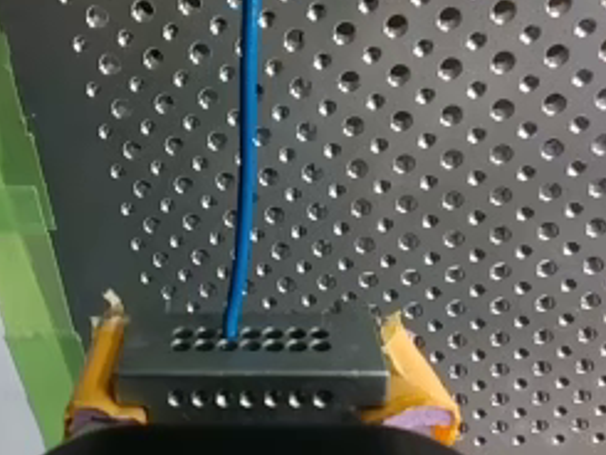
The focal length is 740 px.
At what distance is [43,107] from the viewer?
32.6 cm

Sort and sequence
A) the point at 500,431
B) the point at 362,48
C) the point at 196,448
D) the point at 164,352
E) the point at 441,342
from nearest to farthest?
the point at 196,448, the point at 164,352, the point at 362,48, the point at 441,342, the point at 500,431

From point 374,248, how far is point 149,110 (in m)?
0.122

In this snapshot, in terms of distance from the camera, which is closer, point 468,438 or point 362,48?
point 362,48

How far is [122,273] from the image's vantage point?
1.216 feet

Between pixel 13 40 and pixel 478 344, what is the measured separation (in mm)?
262

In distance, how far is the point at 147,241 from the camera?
1.180 feet

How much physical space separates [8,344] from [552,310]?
285 millimetres

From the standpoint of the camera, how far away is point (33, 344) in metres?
0.400

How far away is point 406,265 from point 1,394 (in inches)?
9.85

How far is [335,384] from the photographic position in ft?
0.367

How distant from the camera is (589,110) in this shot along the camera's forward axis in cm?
31.6

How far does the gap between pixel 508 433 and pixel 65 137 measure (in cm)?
27.7

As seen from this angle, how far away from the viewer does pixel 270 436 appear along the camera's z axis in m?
0.081

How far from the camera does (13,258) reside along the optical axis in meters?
0.370

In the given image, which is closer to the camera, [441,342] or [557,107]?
[557,107]

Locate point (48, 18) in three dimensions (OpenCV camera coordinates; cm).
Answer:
(-10.6, -8.7, 30.5)

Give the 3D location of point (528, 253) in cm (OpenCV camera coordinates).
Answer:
(10.3, 1.2, 35.4)

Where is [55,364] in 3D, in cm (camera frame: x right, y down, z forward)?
(-13.8, 7.7, 40.6)

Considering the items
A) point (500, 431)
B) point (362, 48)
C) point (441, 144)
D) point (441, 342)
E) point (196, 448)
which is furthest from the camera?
point (500, 431)

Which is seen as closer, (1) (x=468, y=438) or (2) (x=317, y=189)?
(2) (x=317, y=189)

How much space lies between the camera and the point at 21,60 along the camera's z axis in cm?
31.5

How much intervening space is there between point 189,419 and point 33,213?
271 millimetres
